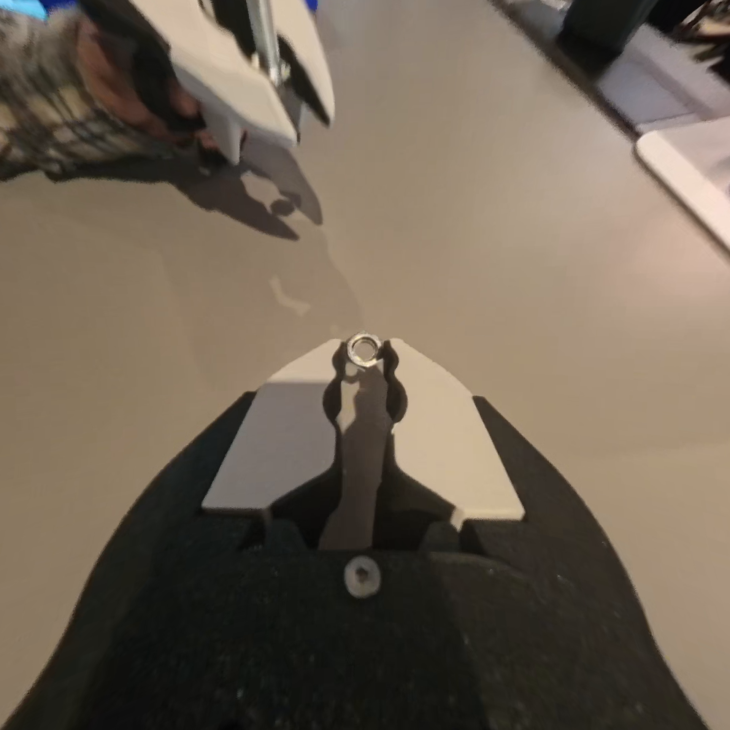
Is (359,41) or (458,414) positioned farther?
(359,41)

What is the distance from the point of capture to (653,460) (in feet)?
0.581

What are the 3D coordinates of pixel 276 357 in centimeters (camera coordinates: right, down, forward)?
(-5.5, -0.5, 18.9)

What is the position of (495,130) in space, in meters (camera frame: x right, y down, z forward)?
(0.122, -0.219, 0.287)

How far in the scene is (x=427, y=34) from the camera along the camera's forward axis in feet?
1.139

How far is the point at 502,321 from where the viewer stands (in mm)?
208

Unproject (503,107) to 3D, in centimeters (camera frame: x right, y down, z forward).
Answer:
(13.7, -25.3, 30.2)

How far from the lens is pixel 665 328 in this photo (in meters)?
0.212

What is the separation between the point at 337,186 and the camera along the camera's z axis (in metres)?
0.248

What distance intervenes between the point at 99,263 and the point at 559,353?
0.313m

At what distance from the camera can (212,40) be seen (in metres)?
0.128

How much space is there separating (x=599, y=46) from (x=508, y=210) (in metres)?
0.303

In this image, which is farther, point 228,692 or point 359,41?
point 359,41

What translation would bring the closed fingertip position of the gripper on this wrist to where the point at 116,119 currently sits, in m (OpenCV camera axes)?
(-0.153, -0.142, 0.045)

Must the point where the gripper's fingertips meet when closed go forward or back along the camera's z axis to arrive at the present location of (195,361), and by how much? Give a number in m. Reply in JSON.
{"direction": "forward", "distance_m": 0.041}

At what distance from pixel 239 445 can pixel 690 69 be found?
0.604 meters

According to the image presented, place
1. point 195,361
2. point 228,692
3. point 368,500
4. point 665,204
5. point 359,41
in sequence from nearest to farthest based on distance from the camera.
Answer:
1. point 228,692
2. point 368,500
3. point 195,361
4. point 665,204
5. point 359,41

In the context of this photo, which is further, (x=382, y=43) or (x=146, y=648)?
(x=382, y=43)

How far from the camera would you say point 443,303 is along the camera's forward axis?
21.1 cm

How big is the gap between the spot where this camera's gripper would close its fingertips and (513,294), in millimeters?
134

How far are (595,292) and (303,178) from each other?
0.240 metres

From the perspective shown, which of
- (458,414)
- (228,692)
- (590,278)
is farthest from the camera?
(590,278)

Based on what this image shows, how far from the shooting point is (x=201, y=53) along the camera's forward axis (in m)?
0.127

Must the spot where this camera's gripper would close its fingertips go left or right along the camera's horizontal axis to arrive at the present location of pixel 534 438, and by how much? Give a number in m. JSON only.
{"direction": "right", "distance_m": 0.098}

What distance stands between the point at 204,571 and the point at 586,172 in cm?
37.5

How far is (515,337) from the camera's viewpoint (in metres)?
0.204

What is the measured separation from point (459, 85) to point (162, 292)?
1.142 feet
